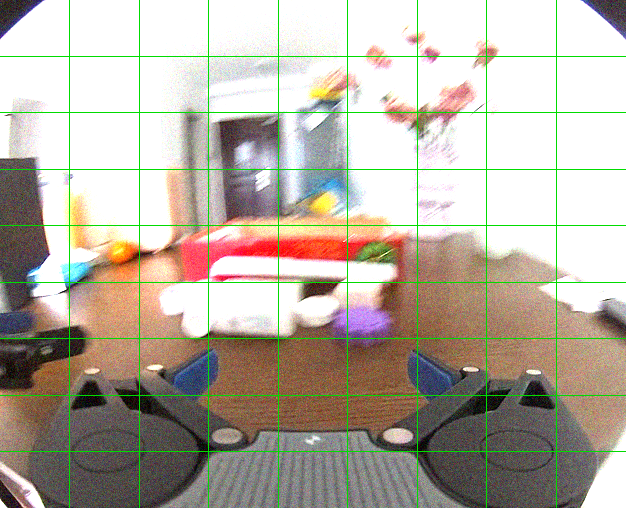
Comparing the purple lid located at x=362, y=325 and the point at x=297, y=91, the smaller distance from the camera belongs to the purple lid located at x=362, y=325.
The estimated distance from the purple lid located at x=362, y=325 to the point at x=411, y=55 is 4.7 ft.
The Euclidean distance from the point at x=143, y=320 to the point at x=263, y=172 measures 15.8 ft.
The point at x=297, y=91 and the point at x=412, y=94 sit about 12.9 ft from each other.
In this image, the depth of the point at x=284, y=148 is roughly 15.0 ft.
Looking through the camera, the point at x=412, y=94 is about 3.7 ft away.
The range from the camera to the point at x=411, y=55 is 3.4 ft.
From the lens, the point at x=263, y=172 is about 15.4 ft away.
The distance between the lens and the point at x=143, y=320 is 1.0 ft.
